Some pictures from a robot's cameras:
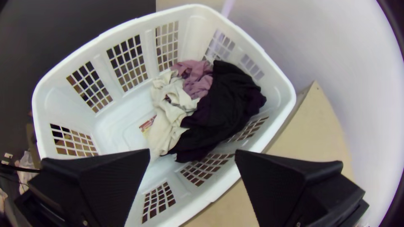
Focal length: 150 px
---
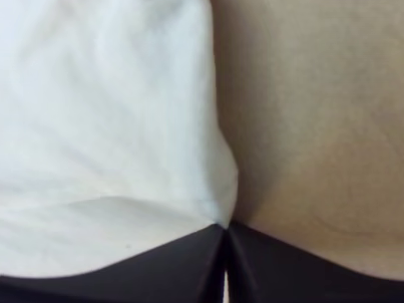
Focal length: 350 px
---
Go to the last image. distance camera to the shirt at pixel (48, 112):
132 millimeters
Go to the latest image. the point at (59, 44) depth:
126 millimeters
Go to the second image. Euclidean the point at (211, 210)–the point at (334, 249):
42 millimeters
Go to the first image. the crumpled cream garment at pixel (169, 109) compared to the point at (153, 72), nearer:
The crumpled cream garment at pixel (169, 109)
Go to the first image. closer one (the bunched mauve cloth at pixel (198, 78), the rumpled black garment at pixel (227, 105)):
The rumpled black garment
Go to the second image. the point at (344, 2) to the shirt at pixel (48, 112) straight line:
117 millimeters
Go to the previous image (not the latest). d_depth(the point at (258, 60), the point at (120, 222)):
279 millimeters
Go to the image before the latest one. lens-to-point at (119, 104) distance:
469 millimeters
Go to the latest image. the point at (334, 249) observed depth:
103 millimeters
